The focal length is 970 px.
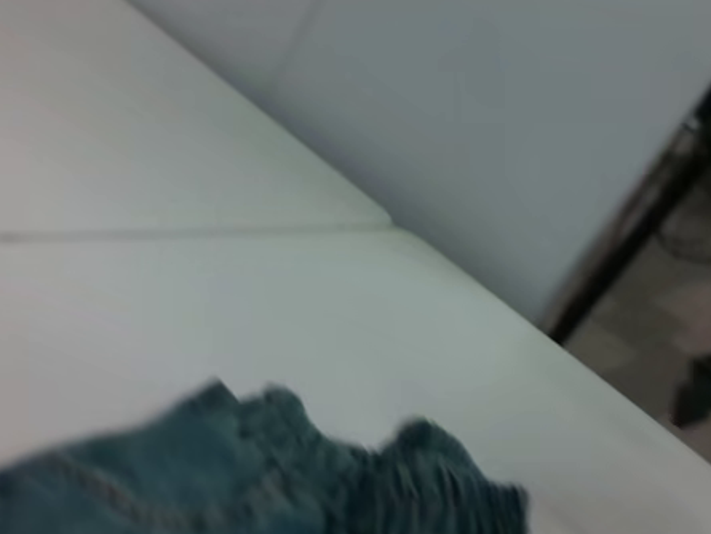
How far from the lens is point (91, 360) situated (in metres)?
0.476

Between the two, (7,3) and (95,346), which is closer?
(95,346)

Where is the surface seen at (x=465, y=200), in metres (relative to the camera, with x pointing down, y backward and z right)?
(-0.065, -0.947, 0.107)

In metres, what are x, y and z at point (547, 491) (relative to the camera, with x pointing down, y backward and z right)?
(0.140, -0.615, 0.119)

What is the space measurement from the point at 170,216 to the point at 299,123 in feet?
1.245

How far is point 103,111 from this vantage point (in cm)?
76.7

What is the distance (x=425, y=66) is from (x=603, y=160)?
0.193 meters

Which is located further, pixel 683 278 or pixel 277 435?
pixel 683 278

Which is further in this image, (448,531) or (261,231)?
(261,231)

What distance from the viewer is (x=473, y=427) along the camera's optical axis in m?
0.636

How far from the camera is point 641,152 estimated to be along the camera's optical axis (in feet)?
2.859

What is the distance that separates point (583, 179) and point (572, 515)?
1.243 ft

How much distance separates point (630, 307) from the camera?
11.003ft

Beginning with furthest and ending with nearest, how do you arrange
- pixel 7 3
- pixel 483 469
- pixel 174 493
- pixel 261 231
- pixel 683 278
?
pixel 683 278
pixel 7 3
pixel 261 231
pixel 483 469
pixel 174 493

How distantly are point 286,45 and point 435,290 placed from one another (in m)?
0.347

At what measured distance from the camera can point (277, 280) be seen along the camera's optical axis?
0.668m

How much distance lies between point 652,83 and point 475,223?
203 mm

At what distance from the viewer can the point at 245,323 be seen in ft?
1.945

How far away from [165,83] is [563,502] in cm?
53.4

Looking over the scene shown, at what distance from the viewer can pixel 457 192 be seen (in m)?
0.949

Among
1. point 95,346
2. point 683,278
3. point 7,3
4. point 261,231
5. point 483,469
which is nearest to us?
point 95,346

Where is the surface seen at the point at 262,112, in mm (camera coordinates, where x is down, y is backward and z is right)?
(-166, -1040, -99)

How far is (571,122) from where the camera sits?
89.2cm
